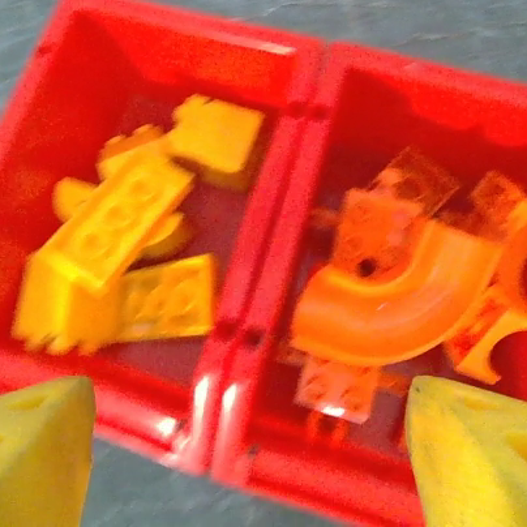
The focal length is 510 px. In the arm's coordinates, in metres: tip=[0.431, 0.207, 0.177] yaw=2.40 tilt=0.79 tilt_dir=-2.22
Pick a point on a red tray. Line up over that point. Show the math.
Red tray: pixel (304, 64)
Where the gripper would land: (282, 392)
Offset right in the image ≈ 0.014 m
Offset up in the image ≈ 0.125 m
Image right, in the arm's axes = (cos(yaw), sin(yaw)) = (cos(2.40), sin(2.40)) = (-0.737, 0.675)
Image up, in the arm's axes = (-sin(yaw), cos(yaw)) = (-0.675, -0.737)
Move = offset right × image right + offset up × image up = 0.014 × (-0.737, 0.675) + 0.125 × (-0.675, -0.737) = (-0.095, -0.083) m
Goal = tip + move = (0.431, 0.207) + (-0.095, -0.083) = (0.336, 0.124) m
Length of the move = √((-0.095)² + (-0.083)²) = 0.126 m
Lined up to begin with (within 0.02 m)? 0.126 ≥ 0.02, so no
